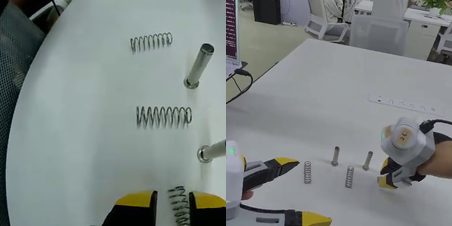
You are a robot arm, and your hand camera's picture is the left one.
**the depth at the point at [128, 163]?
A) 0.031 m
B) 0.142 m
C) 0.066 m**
B

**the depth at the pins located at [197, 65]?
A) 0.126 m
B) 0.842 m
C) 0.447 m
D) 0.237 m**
A

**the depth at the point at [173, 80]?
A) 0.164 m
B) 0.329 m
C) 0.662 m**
A

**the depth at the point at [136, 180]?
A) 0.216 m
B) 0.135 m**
B

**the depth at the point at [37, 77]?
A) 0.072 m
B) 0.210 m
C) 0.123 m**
B

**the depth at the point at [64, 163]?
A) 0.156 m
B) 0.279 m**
A

